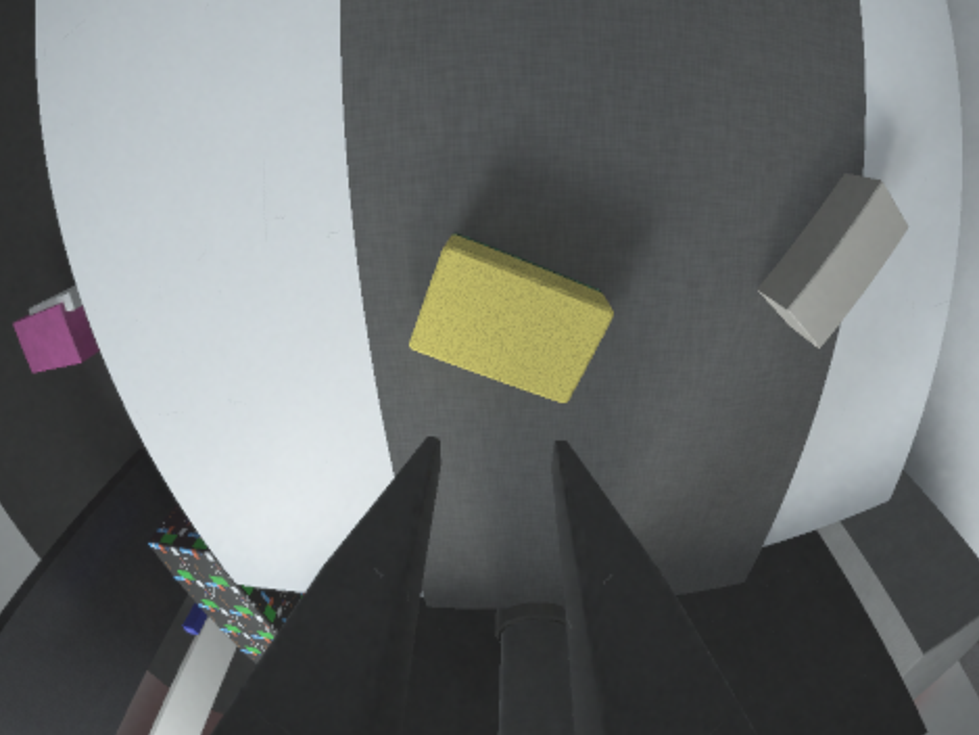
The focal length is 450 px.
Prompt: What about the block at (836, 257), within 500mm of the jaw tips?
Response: yes

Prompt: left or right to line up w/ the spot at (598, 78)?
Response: right

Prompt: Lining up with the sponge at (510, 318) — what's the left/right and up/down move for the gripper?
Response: right 6mm; up 2mm

